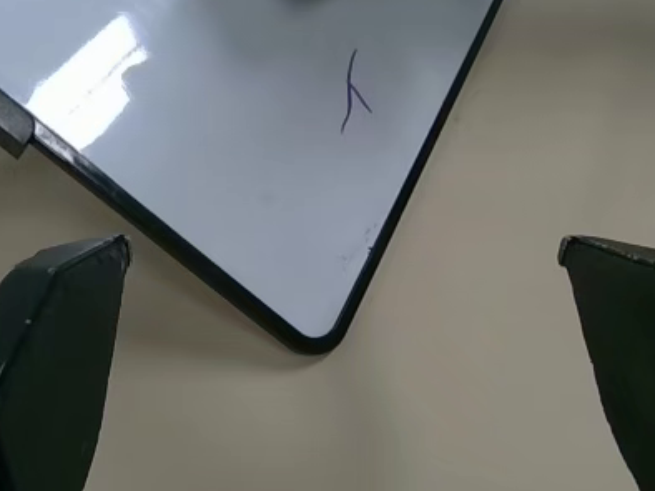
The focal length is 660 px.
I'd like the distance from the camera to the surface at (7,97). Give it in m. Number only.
0.161
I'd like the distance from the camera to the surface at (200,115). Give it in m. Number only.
0.198
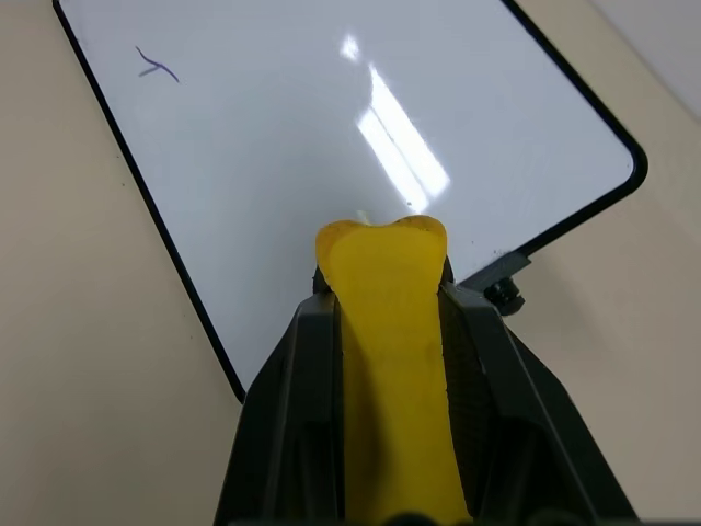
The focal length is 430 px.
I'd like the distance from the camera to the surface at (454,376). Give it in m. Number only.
0.079
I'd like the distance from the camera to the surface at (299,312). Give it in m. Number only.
0.085
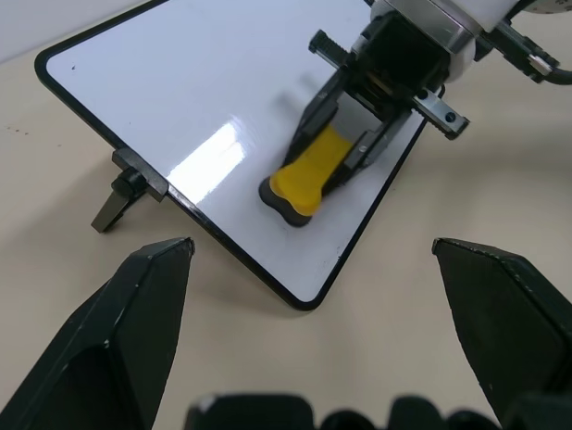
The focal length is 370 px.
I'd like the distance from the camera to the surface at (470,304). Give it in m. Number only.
0.085
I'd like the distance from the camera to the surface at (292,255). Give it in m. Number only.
0.212
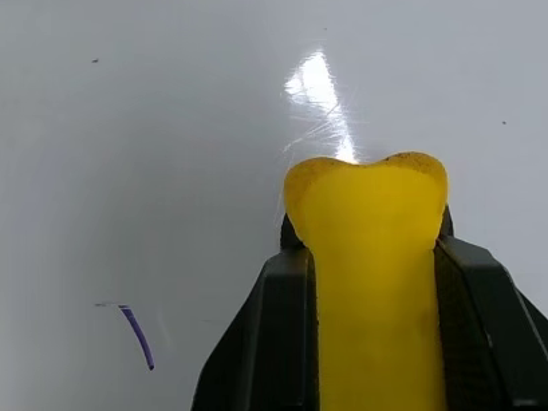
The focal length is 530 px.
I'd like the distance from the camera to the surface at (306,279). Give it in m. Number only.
0.083
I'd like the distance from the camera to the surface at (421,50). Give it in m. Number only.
0.137
